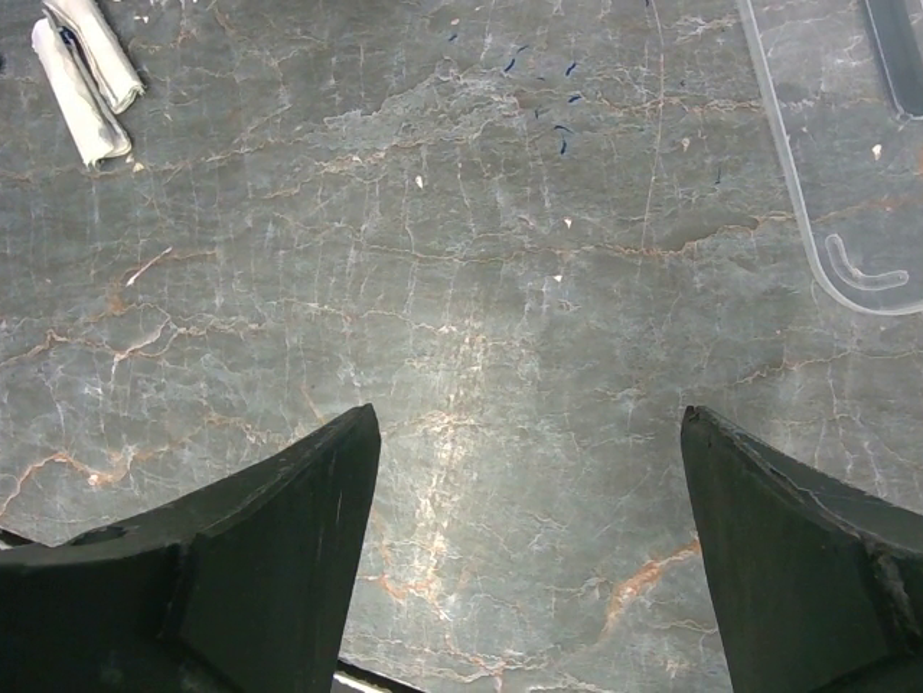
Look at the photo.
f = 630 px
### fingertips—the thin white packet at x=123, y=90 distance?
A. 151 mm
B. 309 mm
B.

